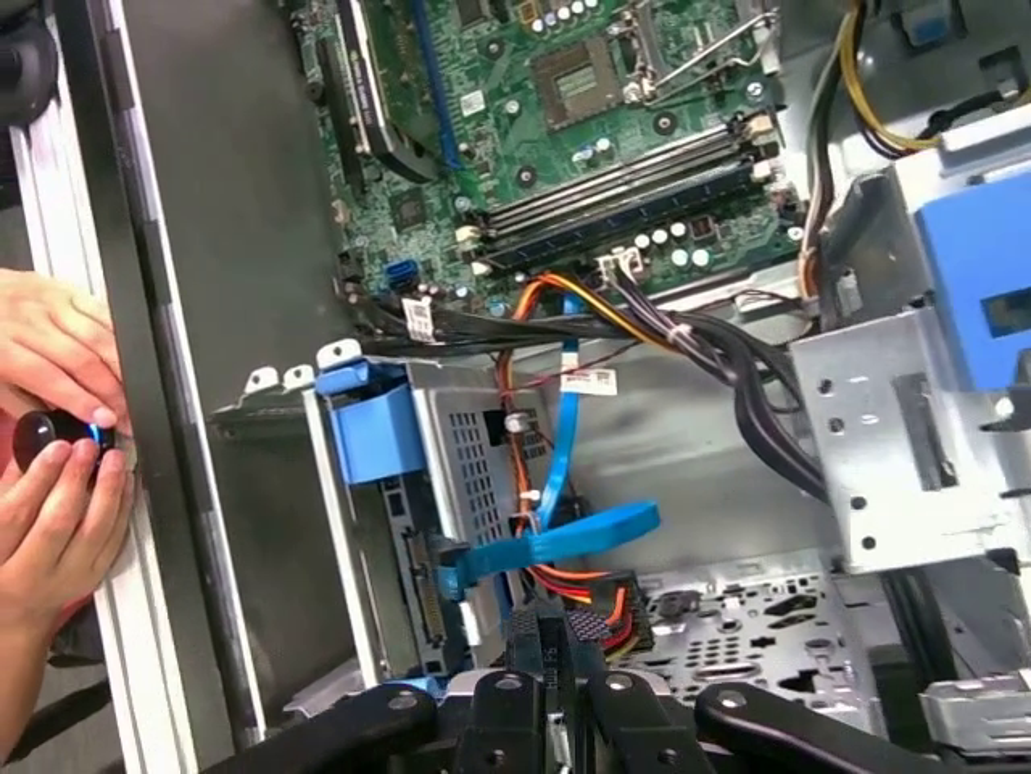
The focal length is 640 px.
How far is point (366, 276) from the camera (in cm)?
37.5
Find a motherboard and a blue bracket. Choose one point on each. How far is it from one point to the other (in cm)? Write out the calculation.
Motherboard: pixel (509, 141), depth ≈ 34.5 cm
Blue bracket: pixel (600, 532), depth ≈ 21.3 cm
Offset across the image ≈ 18.5 cm
Depth offset = 34.5 - 21.3 = 13.2 cm
Total distance = sqrt(offset across the image^2 + depth offset^2) = sqrt(18.5^2 + 13.2^2) = 22.7 cm
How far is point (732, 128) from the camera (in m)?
0.295
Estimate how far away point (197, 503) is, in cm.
22.5
